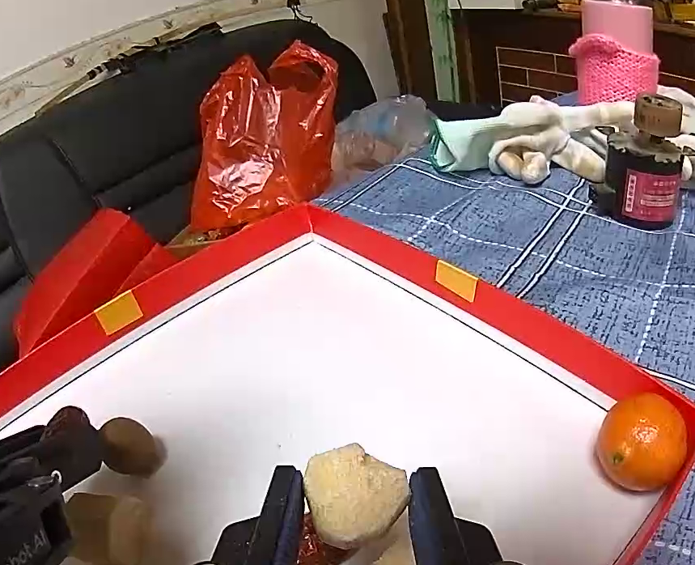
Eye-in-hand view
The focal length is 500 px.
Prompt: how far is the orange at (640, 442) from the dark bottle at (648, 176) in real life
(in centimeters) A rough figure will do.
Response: About 21 cm

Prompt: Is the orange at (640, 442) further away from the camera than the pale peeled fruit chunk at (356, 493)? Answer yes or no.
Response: Yes

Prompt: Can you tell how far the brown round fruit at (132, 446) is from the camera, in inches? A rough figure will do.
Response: About 7 in

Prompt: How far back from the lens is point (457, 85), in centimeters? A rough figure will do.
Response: About 156 cm

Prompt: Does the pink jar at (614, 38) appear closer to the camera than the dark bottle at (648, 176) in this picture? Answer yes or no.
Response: No

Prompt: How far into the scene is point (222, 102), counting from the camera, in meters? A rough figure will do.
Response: About 0.85 m

